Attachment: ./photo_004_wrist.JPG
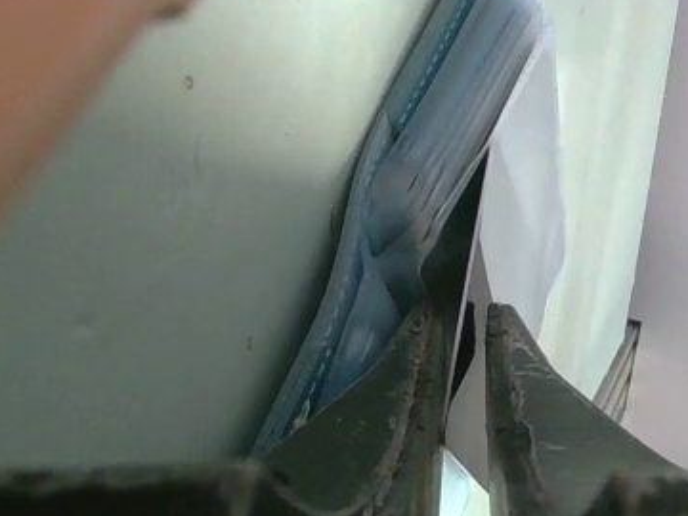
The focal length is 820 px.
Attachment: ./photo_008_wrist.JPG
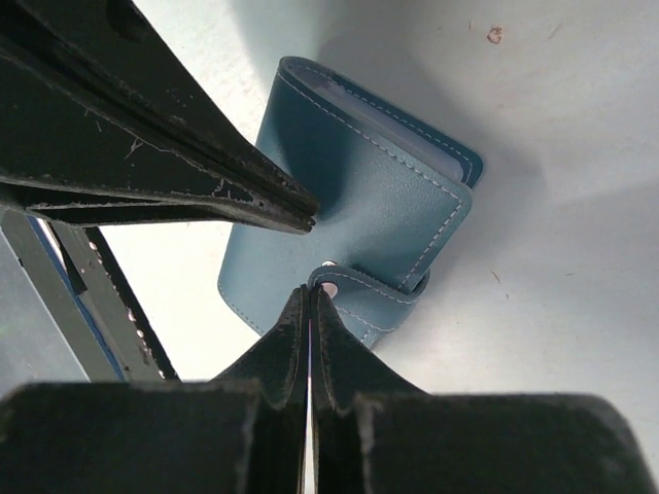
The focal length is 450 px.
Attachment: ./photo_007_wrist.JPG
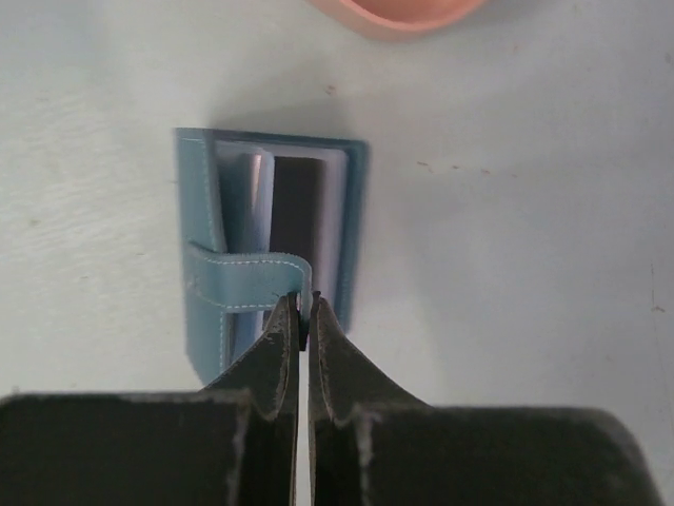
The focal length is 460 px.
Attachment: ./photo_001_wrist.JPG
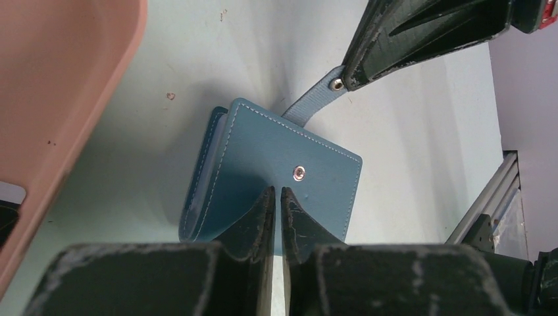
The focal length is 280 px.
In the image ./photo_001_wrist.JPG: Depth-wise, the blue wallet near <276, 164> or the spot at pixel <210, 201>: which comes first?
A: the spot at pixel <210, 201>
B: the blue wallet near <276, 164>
A
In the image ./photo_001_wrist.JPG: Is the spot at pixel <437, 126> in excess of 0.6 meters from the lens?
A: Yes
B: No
B
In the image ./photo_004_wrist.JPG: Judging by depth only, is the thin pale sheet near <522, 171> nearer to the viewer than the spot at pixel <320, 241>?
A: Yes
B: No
B
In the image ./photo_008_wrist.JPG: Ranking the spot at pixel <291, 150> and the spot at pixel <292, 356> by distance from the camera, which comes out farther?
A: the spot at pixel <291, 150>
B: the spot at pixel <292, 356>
A
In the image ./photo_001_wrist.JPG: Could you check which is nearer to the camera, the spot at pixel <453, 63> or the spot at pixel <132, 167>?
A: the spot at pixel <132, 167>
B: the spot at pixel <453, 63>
A
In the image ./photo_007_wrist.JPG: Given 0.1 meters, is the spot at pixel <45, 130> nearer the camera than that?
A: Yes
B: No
B
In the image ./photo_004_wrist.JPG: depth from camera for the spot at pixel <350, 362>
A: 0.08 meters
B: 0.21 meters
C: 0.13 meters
C
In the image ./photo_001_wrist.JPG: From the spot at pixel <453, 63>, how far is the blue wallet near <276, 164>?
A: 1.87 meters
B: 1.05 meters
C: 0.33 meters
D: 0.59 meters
C
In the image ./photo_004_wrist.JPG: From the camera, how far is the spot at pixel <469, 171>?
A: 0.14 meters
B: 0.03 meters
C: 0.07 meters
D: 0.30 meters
A
